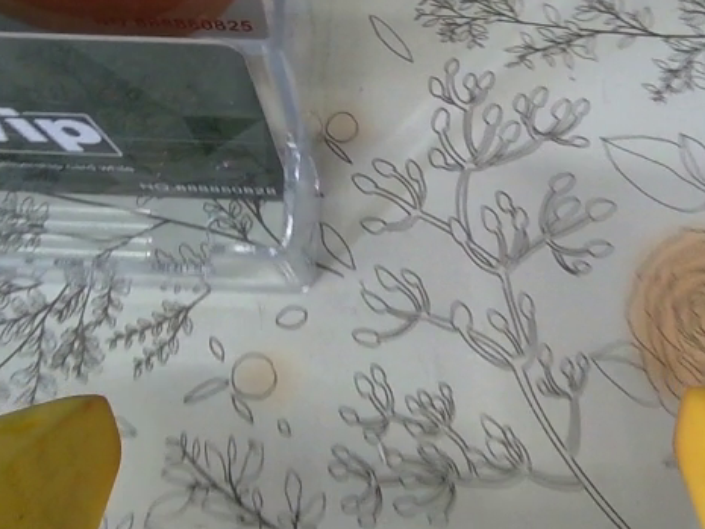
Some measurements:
What left-right shift would put the TCP in line with the black VIP credit card at (34, 114)? 57 millimetres to the left.
How far should I advance the hand so its fingertips are level with the black VIP credit card at (34, 114)? Approximately 20 millimetres.
